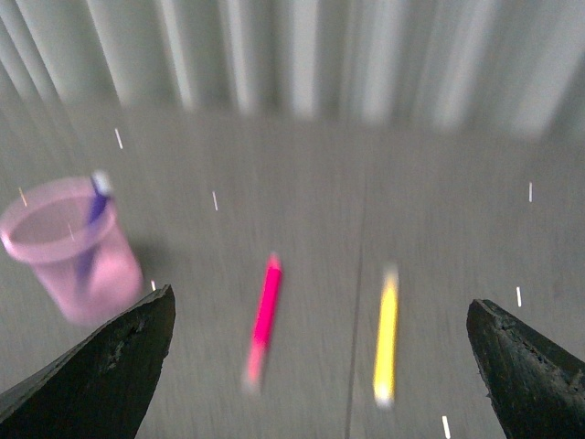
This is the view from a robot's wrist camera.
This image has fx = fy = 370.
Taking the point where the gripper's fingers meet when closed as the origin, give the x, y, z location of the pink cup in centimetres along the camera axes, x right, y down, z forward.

(-22.8, -1.4, 22.2)

